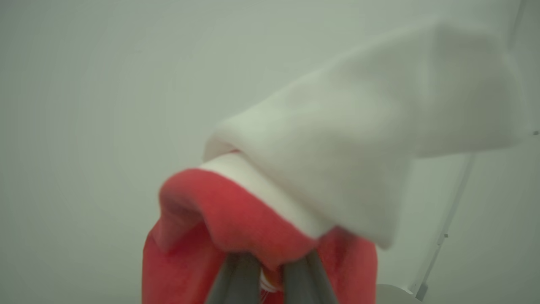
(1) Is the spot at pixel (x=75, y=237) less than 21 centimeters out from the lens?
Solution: No.
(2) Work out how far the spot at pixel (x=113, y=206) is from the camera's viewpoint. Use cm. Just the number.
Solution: 50.0
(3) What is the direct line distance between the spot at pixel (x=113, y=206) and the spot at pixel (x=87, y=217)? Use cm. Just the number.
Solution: 6.0
